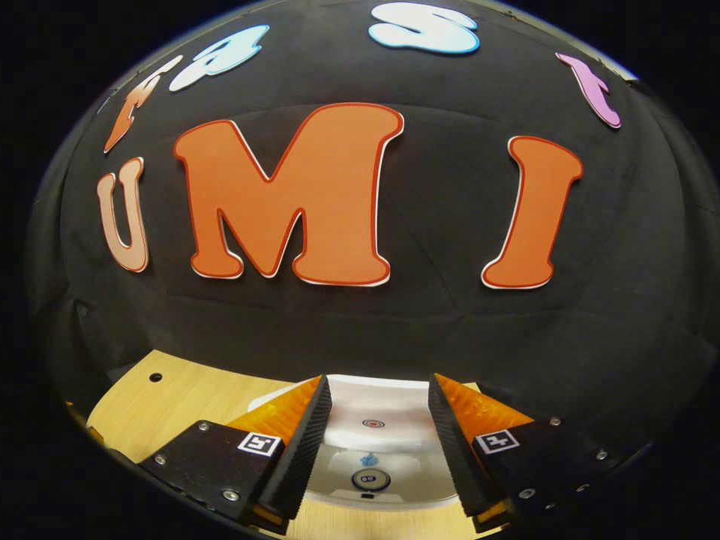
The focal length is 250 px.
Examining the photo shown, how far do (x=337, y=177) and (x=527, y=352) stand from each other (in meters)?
0.553

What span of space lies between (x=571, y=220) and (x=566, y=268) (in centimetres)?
10.4

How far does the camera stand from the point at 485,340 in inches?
15.97

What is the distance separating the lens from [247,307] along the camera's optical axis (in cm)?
39.1

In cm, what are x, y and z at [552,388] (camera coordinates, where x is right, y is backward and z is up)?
(48.1, -38.2, -33.9)

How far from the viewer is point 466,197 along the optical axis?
0.281 meters

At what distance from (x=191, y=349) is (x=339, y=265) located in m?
0.514

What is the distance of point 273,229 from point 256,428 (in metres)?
0.284

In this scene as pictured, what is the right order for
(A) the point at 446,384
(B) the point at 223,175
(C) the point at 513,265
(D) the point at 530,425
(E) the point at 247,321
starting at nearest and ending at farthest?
1. (D) the point at 530,425
2. (A) the point at 446,384
3. (B) the point at 223,175
4. (C) the point at 513,265
5. (E) the point at 247,321

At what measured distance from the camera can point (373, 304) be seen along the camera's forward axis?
0.369m

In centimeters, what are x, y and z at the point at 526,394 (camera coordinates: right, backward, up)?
(43.0, -42.9, -36.5)

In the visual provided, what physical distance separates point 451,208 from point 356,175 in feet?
0.434

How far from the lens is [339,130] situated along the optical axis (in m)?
0.247

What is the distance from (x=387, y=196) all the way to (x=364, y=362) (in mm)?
353

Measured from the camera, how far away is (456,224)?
30.0 cm

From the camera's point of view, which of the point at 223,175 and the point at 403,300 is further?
the point at 403,300

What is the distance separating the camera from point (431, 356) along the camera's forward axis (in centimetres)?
42.9

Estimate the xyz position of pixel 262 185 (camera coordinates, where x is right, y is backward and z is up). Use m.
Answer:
(-0.129, -0.280, 0.126)

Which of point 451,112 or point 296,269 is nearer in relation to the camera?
point 451,112

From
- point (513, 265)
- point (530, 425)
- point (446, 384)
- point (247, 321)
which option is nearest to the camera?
point (530, 425)

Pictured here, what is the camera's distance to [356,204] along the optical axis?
0.292 m

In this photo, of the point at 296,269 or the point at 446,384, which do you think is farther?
the point at 296,269

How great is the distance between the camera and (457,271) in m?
0.334
